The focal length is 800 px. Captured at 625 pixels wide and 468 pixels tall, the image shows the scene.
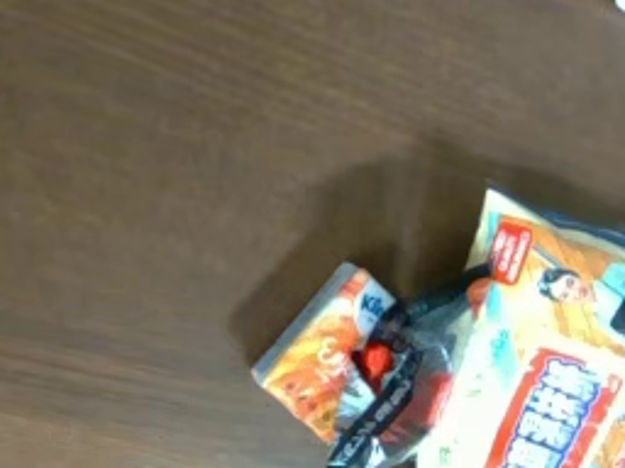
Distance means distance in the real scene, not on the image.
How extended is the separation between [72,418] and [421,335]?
17.3cm

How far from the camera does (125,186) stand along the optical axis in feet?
1.228

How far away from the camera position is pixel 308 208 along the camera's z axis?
40.6 cm

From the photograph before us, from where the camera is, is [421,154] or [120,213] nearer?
[120,213]

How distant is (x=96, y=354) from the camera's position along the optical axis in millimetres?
376

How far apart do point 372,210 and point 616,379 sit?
0.469ft

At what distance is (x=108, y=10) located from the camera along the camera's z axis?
366 millimetres

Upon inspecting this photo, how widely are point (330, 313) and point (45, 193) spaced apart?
148 mm

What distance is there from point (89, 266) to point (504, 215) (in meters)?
0.199

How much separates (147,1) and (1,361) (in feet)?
0.610

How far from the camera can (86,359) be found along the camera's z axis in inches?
14.74

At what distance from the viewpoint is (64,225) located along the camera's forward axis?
36.6 centimetres

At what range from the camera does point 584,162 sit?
456 millimetres

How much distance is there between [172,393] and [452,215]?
0.173 metres

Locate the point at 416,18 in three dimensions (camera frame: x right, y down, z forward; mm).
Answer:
(50, -109, 417)

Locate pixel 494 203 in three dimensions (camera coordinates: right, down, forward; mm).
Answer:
(84, -14, 396)

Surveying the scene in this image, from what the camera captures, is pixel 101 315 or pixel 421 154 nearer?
pixel 101 315

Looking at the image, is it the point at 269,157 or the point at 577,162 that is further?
the point at 577,162

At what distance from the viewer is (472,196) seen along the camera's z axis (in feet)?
1.428

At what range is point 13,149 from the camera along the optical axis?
356 mm

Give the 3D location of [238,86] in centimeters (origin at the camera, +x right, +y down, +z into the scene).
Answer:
(-3.8, -7.2, 38.9)
